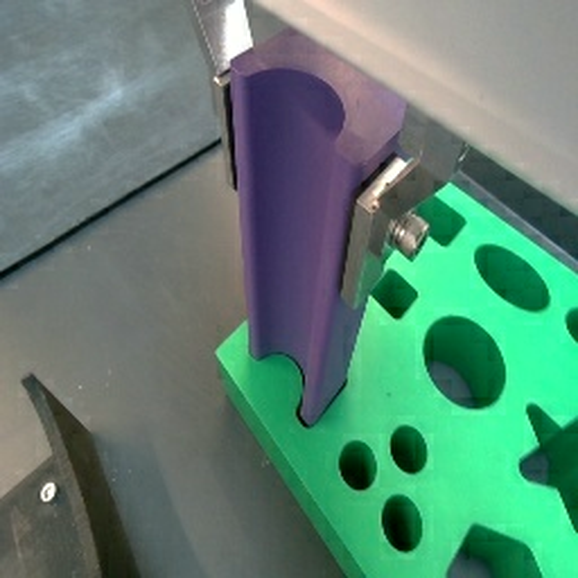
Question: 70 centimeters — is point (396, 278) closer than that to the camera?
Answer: yes

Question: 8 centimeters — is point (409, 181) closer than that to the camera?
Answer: no

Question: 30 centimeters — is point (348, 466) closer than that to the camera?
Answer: yes

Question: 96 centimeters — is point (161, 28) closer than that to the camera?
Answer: yes

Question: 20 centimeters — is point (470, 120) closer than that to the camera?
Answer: yes

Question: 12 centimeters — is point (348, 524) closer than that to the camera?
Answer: no

